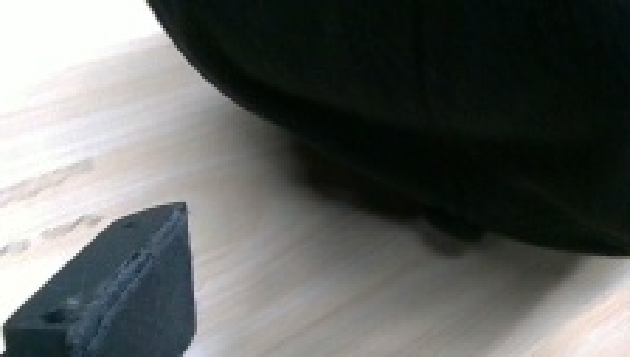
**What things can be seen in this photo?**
A dark cap-like object, a gripper finger, a wooden surface

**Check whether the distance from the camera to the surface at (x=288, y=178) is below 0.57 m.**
Yes.

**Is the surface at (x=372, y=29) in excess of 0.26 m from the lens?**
No.

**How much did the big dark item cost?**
The photo can't show its price.

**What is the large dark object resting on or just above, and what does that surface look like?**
The large dark object is over a pale surface with a wood grain.

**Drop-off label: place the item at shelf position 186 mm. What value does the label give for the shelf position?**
186 mm

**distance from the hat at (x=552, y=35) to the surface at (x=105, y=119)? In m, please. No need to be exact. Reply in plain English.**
That's roughly 0.20 m.

